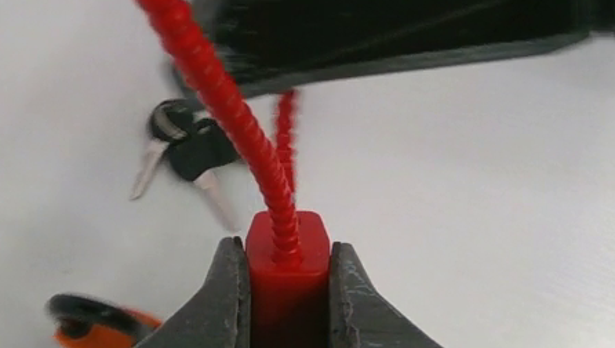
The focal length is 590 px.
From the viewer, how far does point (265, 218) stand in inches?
5.23

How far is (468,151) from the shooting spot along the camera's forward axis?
280mm

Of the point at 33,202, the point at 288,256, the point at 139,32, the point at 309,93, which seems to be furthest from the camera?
the point at 139,32

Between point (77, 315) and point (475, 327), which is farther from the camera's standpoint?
point (475, 327)

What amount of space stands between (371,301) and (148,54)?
0.250 meters

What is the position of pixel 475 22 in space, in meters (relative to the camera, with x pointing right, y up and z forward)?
(0.030, 0.027, 0.107)

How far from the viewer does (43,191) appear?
0.888 feet

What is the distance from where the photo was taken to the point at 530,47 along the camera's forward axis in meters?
0.105

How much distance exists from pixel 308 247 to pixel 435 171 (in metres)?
0.164

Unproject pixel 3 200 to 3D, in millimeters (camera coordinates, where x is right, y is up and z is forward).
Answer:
(-139, -12, 269)

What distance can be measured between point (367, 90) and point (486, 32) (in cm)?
19.5

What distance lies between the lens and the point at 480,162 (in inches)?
10.88

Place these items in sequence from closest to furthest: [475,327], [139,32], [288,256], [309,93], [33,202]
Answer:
[288,256] < [475,327] < [33,202] < [309,93] < [139,32]

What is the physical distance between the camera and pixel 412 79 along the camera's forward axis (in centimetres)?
30.4

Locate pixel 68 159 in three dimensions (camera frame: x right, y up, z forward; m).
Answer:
(-0.113, 0.007, 0.280)

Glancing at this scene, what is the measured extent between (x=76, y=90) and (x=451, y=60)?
24.2 centimetres

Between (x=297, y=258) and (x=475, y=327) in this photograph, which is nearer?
(x=297, y=258)

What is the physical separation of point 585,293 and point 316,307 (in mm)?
170

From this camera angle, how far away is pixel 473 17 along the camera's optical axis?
0.107m

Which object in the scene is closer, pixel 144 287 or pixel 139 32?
pixel 144 287

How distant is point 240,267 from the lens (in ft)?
0.397

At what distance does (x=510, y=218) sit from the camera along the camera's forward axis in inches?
10.24

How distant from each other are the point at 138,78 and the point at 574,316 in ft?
0.764
